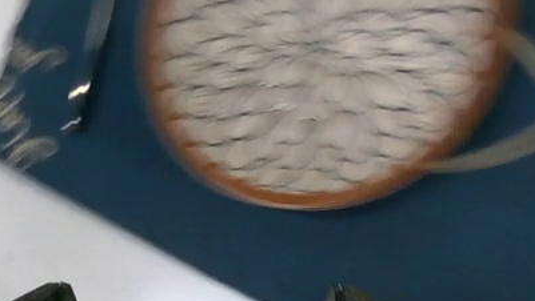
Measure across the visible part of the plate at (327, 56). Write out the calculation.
True size ≈ 20.7 cm
Edge pixels: (146, 61), (507, 61)
Apparent size = 507 - 146 = 361 px
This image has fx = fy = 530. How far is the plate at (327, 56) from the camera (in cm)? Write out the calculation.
Distance = focal length * true size / apparent size = 530 * 20.7 / 361 = 30.4 cm
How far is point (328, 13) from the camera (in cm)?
32.0
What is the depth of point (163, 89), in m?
0.335
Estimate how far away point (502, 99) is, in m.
0.292
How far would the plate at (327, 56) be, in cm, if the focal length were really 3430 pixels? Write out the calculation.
Distance = focal length * true size / apparent size = 3430 * 20.7 / 361 = 196.7 cm
